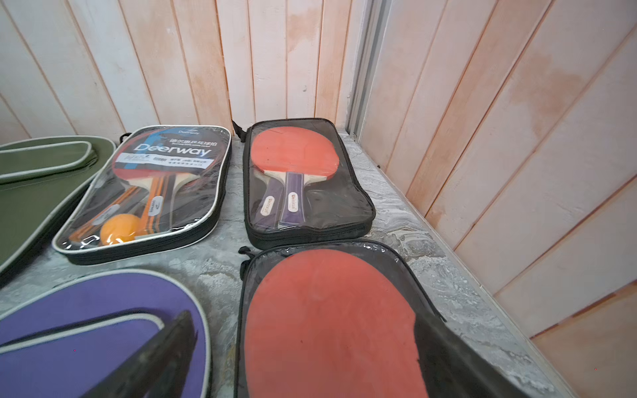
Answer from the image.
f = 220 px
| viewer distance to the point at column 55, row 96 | 38 cm |
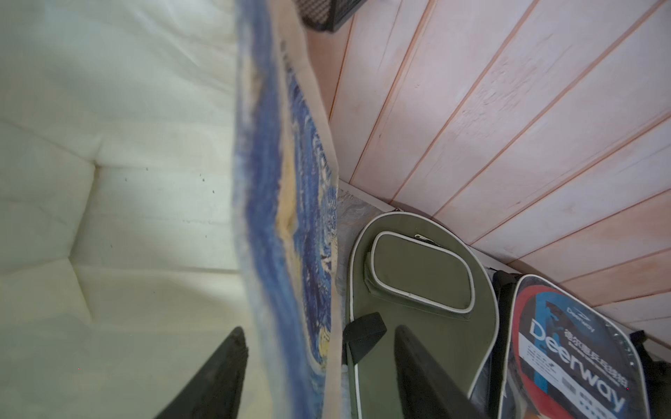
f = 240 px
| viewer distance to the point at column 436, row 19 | 23 cm |
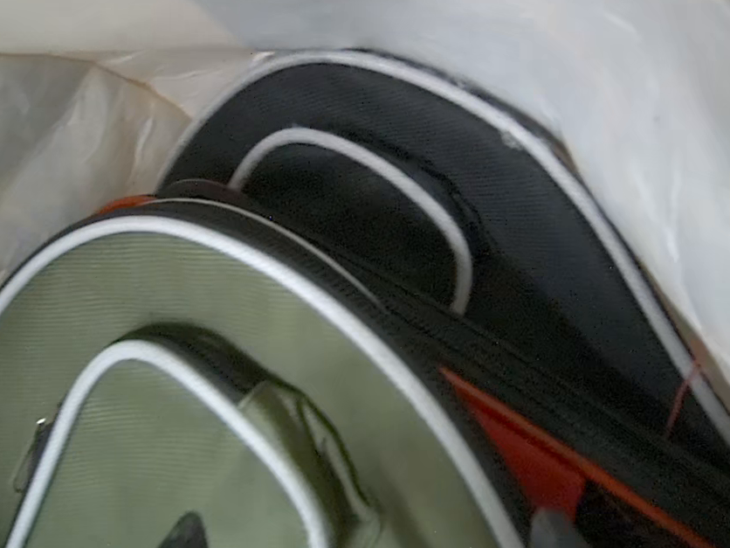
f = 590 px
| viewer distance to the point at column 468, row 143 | 17 cm |
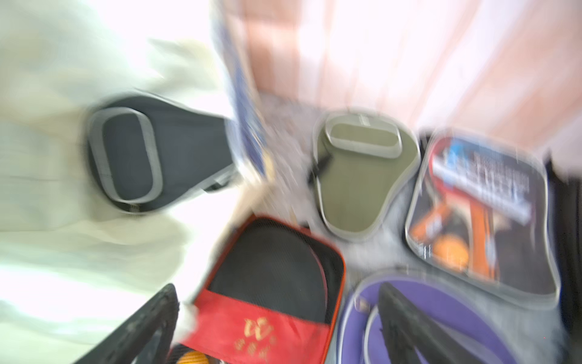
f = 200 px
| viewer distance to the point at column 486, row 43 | 32 cm |
